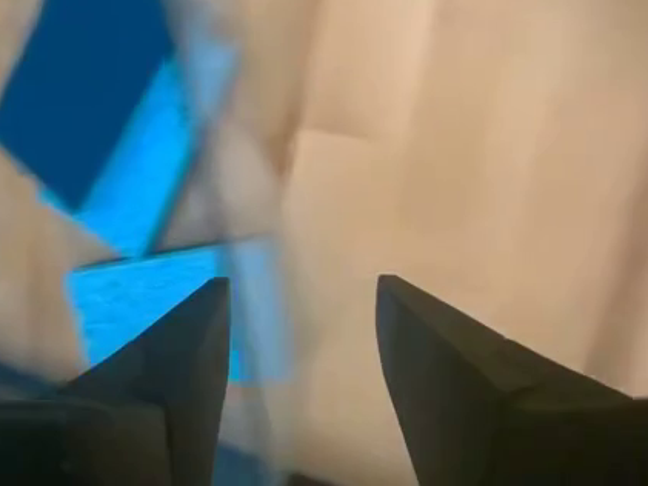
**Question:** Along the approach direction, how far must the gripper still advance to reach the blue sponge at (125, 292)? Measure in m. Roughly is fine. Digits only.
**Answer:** 0.12

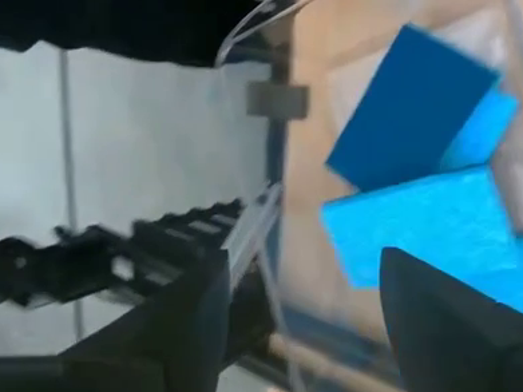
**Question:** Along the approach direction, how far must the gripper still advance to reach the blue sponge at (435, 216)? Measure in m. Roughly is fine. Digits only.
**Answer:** 0.14

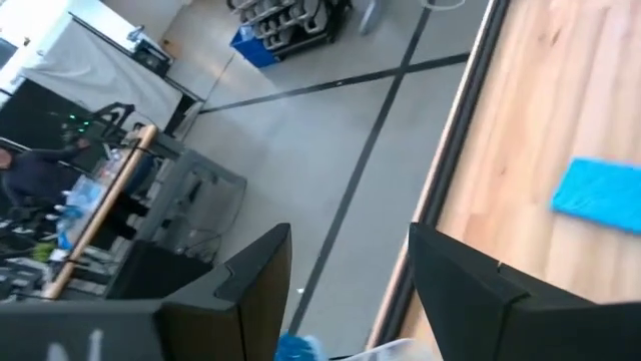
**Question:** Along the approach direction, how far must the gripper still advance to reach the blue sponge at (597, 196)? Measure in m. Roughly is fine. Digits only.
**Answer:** 0.21

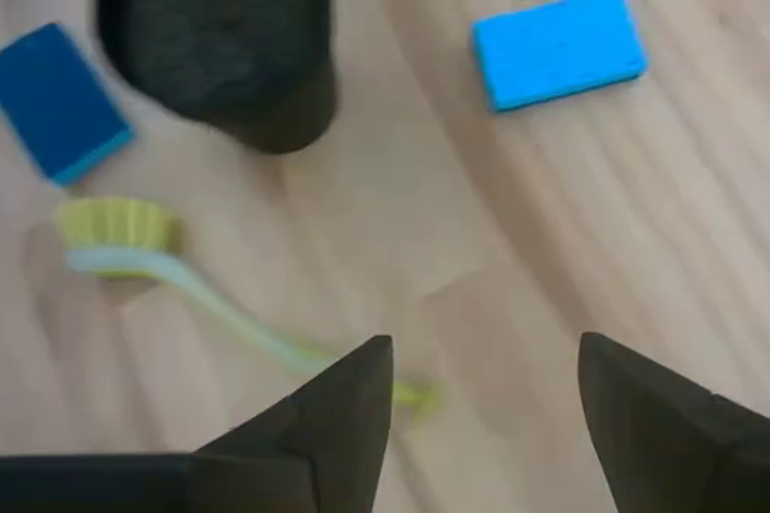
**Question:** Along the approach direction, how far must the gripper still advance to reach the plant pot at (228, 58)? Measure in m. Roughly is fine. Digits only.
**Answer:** 0.18

